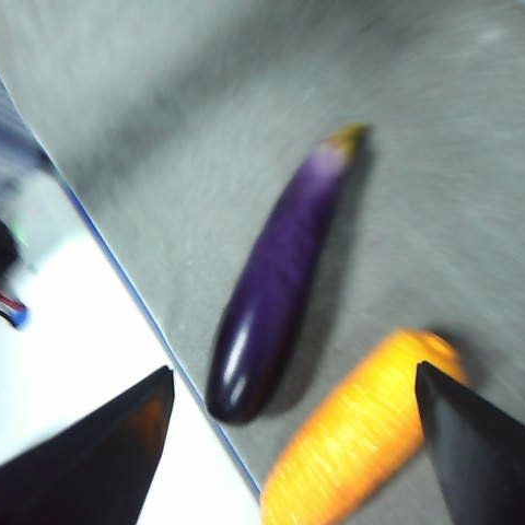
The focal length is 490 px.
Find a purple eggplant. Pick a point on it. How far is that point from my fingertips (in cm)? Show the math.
Where the fingertips would meet: at (298, 379), depth ≈ 12.3 cm
Purple eggplant: at (259, 323), depth ≈ 26.8 cm
Ahead = object depth - fingertip depth = 26.8 - 12.3 = 14.5 cm
Right of the fingertips ≈ -2.0 cm
Down from the fingertips ≈ 0.4 cm
Straight-line distance = √(ahead² + right² + down²) = √(14.5² + (-2.0)² + 0.4²) = 14.6 cm
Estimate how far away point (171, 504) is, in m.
0.30
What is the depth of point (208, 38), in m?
0.40
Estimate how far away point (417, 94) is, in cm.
31.4
